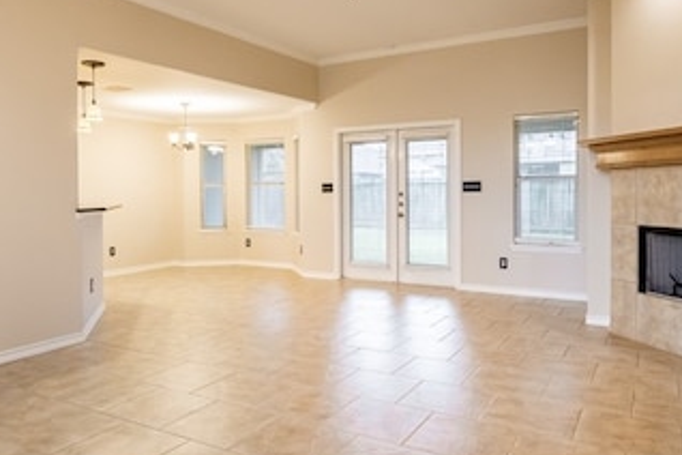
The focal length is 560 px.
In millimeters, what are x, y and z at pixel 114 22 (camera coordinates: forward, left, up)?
(4413, 1878, 1701)

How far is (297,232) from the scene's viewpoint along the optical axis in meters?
8.62

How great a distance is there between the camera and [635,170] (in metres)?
4.54

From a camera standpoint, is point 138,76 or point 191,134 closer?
point 138,76

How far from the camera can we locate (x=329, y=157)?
748 cm

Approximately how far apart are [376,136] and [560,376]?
4.18 metres

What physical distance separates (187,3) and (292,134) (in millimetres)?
3726

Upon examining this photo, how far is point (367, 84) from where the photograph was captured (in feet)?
23.3

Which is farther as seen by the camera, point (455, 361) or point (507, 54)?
point (507, 54)

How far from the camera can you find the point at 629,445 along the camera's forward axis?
279cm

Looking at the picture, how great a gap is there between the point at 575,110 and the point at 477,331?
8.78 feet

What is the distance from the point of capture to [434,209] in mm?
6987

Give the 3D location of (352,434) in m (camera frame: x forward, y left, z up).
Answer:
(2.87, -0.05, -1.02)

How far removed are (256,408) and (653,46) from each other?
3.81 metres

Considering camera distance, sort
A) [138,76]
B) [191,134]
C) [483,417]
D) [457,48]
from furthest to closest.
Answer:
[191,134]
[457,48]
[138,76]
[483,417]

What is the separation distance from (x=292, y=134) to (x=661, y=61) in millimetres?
5331

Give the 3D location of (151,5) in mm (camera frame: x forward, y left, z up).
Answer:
(4719, 1683, 1967)

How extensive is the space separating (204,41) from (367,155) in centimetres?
275

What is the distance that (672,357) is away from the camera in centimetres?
417

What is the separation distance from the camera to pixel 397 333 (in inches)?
189

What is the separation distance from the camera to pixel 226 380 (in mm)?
3615

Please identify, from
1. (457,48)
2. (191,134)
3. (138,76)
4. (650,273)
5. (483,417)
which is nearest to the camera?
(483,417)

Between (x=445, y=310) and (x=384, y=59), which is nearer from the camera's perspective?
(x=445, y=310)
